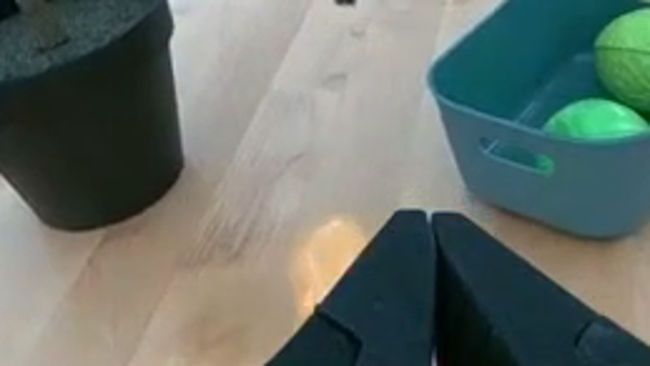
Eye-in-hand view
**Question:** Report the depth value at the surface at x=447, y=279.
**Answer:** About 0.088m from the camera.

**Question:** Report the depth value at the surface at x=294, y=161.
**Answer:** About 0.421m from the camera.

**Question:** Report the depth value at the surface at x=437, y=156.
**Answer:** About 0.401m from the camera.

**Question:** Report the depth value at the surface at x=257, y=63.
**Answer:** About 0.507m from the camera.

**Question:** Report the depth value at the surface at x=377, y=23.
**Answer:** About 0.518m from the camera.

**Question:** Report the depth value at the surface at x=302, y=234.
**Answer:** About 0.376m from the camera.

